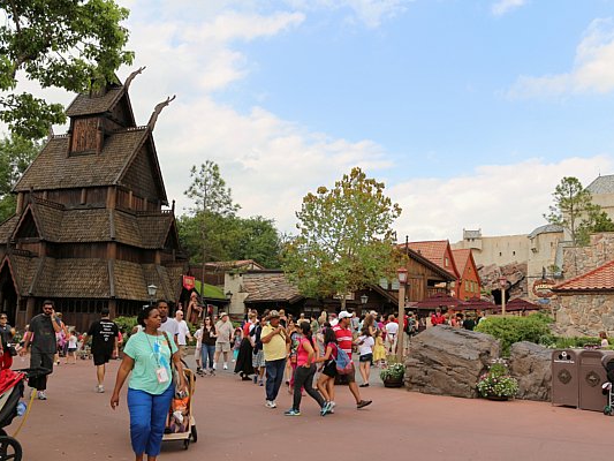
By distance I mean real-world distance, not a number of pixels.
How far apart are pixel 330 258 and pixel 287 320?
1981cm

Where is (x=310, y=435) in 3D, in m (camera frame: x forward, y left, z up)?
(8.81, -0.05, -3.03)

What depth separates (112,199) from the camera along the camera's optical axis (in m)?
33.6

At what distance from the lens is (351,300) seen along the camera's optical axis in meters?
42.5

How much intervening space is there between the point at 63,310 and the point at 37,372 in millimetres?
26194

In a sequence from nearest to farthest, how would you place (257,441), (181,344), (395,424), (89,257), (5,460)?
(5,460) → (257,441) → (395,424) → (181,344) → (89,257)

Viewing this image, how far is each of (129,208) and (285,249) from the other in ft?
32.5

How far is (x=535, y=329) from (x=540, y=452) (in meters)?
9.24

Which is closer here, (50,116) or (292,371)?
(50,116)

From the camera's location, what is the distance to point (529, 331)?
16540mm

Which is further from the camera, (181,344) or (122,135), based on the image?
(122,135)

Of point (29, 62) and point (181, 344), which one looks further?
point (181, 344)

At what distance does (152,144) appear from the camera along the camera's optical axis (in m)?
37.0

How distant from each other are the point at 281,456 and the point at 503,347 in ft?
34.8

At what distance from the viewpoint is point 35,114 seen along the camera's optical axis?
1267cm

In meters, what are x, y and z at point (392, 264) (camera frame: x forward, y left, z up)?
(38.47, -5.54, -2.21)

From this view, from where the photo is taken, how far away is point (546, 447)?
27.1 ft

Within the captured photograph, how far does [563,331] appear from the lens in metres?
18.7

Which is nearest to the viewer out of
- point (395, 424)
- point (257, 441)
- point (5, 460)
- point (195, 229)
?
point (5, 460)

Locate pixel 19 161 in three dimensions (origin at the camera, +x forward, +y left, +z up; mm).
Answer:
(53768, 25713, 6120)

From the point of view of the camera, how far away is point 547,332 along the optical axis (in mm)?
16853

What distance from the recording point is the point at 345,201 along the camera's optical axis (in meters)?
37.1

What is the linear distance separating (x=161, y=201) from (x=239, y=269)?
723 centimetres
